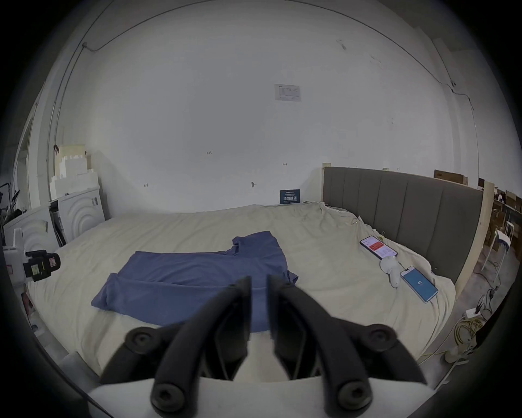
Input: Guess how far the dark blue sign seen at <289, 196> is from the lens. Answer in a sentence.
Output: The dark blue sign seen at <289, 196> has a depth from the camera of 130.0 centimeters.
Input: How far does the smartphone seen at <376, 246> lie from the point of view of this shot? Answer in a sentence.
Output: The image puts the smartphone seen at <376, 246> at a depth of 49.5 centimeters.
